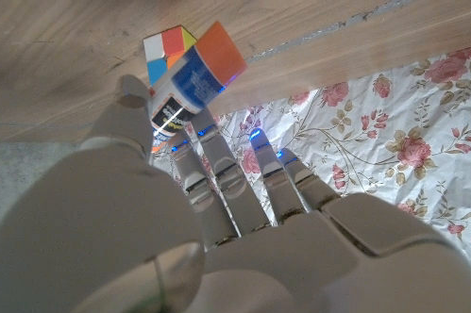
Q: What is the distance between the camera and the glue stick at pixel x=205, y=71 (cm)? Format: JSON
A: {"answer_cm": 10.8}
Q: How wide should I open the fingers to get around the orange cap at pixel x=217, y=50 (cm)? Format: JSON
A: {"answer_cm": 1.6}
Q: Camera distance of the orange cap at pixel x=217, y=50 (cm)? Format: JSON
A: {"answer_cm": 10.6}
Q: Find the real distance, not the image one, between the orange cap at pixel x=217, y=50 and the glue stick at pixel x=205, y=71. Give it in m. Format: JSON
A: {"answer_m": 0.011}
